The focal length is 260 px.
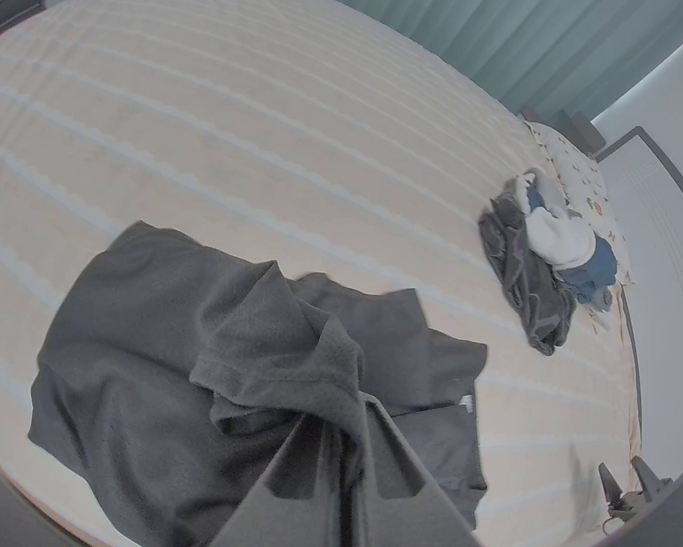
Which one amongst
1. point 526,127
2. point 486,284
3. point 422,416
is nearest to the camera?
point 422,416

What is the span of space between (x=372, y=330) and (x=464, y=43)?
1.513 meters

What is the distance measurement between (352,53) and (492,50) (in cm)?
104.3

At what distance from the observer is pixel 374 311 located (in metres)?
0.228

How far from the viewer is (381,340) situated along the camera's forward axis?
21.7cm

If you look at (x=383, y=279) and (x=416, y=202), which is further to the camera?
(x=416, y=202)

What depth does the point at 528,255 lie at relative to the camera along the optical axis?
1.118ft

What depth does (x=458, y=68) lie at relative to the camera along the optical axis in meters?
1.048

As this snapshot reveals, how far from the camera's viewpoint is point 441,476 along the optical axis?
0.557 ft

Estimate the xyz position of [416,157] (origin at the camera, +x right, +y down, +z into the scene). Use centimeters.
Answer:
(12.1, -18.7, 38.5)

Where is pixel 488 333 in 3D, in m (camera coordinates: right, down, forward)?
(0.188, 0.078, 0.299)

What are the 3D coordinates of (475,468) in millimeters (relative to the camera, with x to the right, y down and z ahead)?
(123, 181, 185)

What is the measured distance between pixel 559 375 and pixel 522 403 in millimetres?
134

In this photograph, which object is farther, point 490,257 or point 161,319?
point 490,257

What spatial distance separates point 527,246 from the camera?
0.335 m

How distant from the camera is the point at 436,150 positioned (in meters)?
0.424

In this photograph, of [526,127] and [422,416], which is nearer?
[422,416]

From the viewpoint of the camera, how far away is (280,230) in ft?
0.792

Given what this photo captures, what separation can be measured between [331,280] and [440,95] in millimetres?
655

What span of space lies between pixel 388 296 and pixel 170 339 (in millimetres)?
188

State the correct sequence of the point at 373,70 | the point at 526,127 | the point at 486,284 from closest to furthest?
the point at 486,284 → the point at 373,70 → the point at 526,127

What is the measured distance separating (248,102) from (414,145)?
270 mm

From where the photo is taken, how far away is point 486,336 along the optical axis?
295 mm
